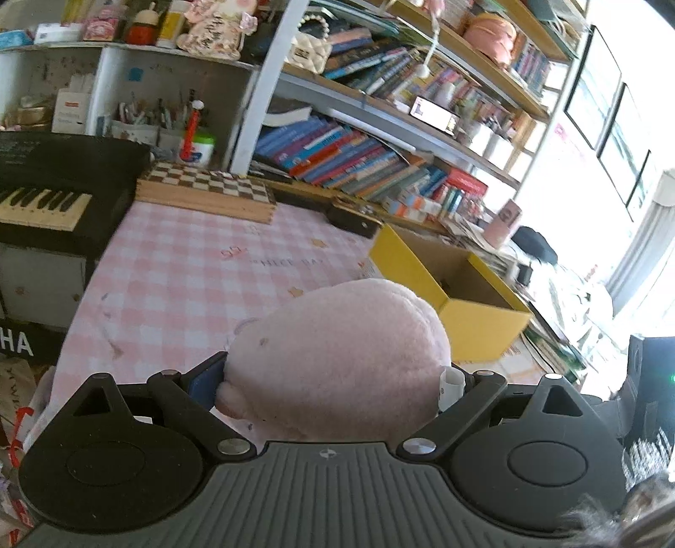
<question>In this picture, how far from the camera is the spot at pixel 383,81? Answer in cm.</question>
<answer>I'd say 74.0 cm.</answer>
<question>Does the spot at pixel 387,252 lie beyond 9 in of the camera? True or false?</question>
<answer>True</answer>
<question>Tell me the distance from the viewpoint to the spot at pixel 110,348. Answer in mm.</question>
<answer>I'd say 266 mm.</answer>
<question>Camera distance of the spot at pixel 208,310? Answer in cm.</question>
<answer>The spot at pixel 208,310 sits about 37.6 cm away.</answer>
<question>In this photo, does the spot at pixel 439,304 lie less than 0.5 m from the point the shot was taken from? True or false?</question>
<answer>True</answer>
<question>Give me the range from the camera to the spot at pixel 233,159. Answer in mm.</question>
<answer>The camera is 677 mm from the spot at pixel 233,159.</answer>
